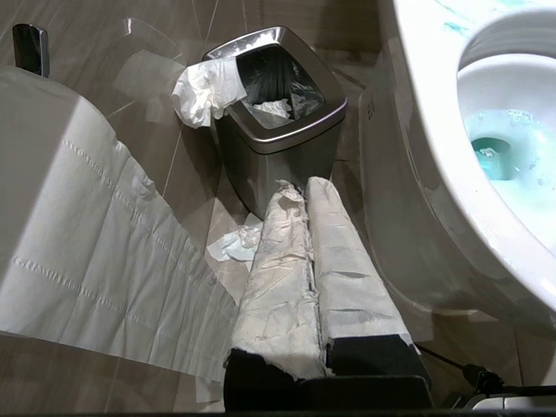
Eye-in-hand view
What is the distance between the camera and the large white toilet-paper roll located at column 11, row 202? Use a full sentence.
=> Seen from the camera, the large white toilet-paper roll located at column 11, row 202 lies at a depth of 14 centimeters.
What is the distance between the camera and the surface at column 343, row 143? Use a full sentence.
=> Seen from the camera, the surface at column 343, row 143 lies at a depth of 94 centimeters.
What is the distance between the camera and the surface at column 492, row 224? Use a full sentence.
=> Seen from the camera, the surface at column 492, row 224 lies at a depth of 35 centimeters.
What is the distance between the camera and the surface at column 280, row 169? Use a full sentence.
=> Seen from the camera, the surface at column 280, row 169 lies at a depth of 63 centimeters.
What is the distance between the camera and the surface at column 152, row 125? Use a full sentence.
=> Seen from the camera, the surface at column 152, row 125 lies at a depth of 48 centimeters.
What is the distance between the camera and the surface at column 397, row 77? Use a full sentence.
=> Seen from the camera, the surface at column 397, row 77 lies at a depth of 48 centimeters.
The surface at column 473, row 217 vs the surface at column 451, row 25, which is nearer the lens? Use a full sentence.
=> Of the surface at column 473, row 217 and the surface at column 451, row 25, the one in front from the camera's view is the surface at column 473, row 217.
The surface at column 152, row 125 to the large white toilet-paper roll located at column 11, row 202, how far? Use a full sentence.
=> The actual distance between the surface at column 152, row 125 and the large white toilet-paper roll located at column 11, row 202 is close to 36 centimeters.
